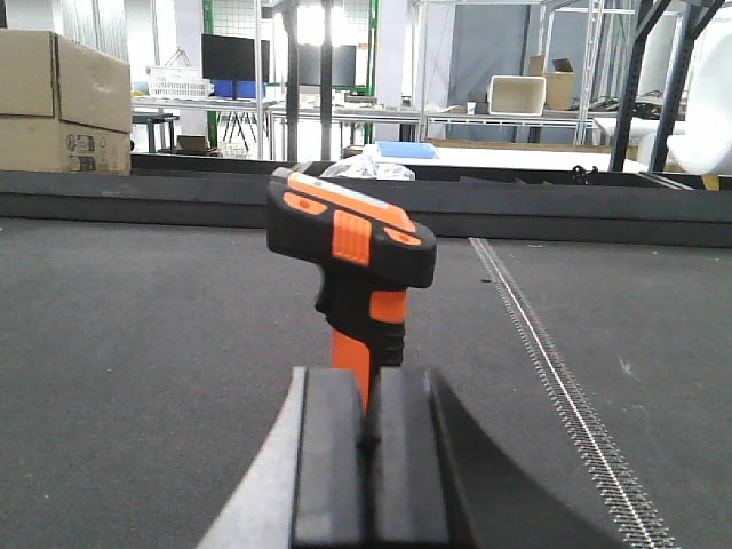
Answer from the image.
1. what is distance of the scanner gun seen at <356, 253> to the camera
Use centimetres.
29.5 centimetres
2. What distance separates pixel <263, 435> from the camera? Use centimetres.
40.2 centimetres
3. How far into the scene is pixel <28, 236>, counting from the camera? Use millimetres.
833 millimetres
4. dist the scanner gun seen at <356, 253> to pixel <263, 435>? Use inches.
7.1 inches
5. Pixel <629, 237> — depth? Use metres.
0.900 metres
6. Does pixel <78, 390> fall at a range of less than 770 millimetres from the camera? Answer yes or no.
yes
